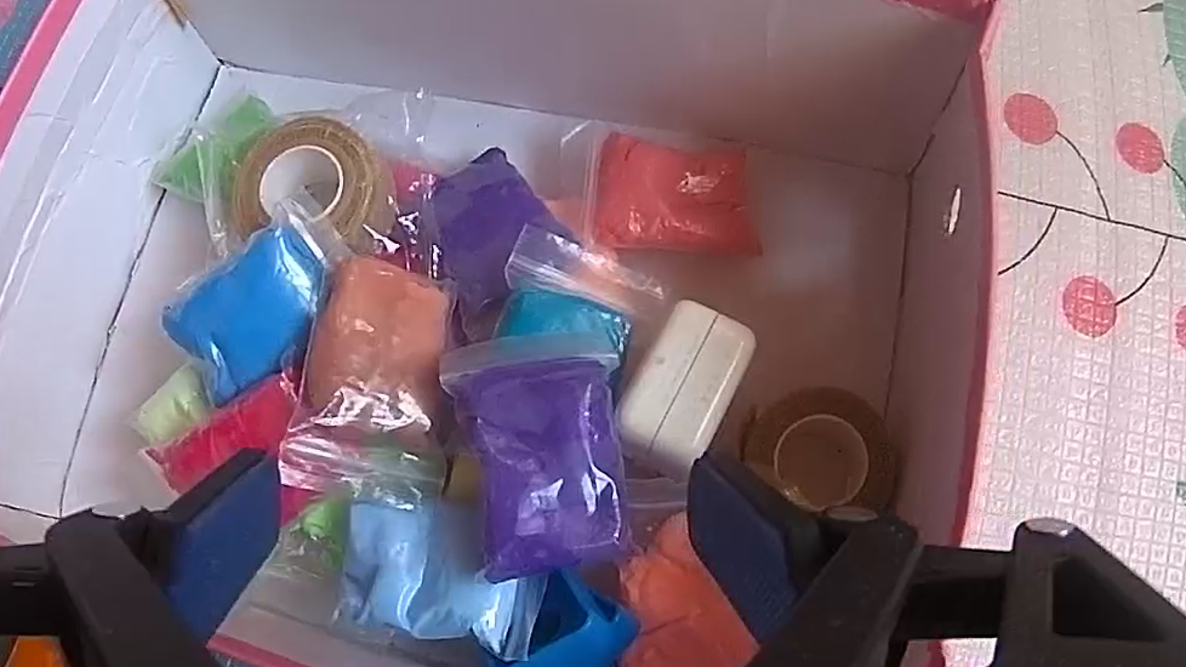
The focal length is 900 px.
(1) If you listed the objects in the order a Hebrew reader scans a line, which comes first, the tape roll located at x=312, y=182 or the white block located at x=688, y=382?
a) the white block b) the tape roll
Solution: a
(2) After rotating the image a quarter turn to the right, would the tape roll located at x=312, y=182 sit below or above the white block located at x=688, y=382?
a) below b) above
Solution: b
